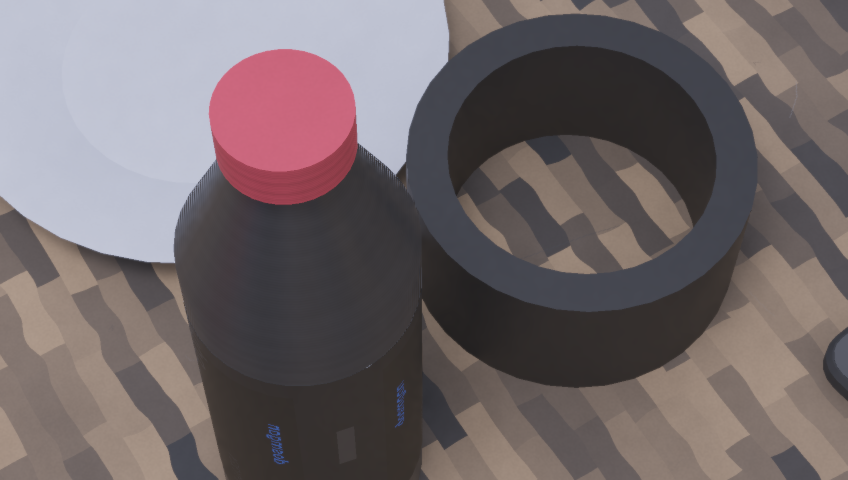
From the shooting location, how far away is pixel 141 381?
55.3 cm

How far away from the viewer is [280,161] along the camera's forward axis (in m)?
0.380

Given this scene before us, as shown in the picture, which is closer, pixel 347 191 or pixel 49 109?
pixel 347 191

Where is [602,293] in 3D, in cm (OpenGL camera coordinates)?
(4.8, -1.4, -51.3)

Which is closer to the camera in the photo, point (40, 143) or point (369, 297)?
point (369, 297)

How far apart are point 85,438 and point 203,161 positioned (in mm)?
96

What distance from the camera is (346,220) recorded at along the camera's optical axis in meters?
0.404

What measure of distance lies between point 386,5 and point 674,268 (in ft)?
0.478

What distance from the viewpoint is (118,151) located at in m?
0.587

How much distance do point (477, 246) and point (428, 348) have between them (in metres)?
0.050

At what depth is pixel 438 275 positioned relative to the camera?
21.12 inches

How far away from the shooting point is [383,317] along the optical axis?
42.3 centimetres

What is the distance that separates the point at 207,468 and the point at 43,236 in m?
0.094

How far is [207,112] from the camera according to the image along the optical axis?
59.4 cm

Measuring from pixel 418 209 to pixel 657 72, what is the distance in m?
0.084

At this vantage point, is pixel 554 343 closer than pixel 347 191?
No

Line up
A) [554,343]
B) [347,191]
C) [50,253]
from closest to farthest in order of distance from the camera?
[347,191], [554,343], [50,253]

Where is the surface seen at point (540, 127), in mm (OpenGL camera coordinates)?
(36, 35, -589)

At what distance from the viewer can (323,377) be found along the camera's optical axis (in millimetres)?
432

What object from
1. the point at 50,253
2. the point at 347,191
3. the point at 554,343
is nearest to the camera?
the point at 347,191

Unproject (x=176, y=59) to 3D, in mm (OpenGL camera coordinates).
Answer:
(-79, 58, -604)

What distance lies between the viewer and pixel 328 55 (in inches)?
23.82

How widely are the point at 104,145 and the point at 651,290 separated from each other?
0.600 feet
